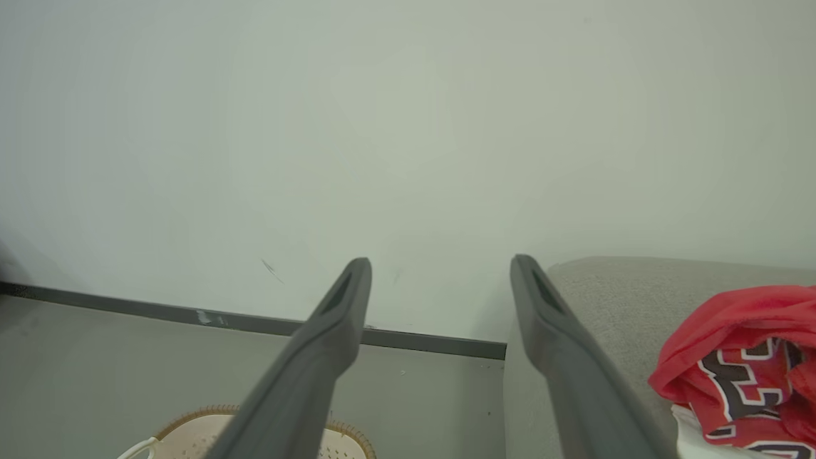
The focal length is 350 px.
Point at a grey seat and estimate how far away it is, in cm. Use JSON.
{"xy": [632, 296], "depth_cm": 35.1}
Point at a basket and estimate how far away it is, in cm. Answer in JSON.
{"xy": [179, 444], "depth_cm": 44.0}
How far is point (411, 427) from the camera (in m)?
0.600
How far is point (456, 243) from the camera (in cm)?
58.6
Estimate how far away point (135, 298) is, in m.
0.798
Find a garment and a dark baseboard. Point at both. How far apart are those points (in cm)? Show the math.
Garment: at (768, 364), depth: about 19.6 cm
Dark baseboard: at (220, 319), depth: about 77.6 cm
Difference across the image: about 65.4 cm
Depth difference = 77.6 - 19.6 = 58.0 cm
Straight-line distance = sqrt(difference across the image^2 + depth difference^2) = sqrt(65.4^2 + 58.0^2) = 87.4 cm
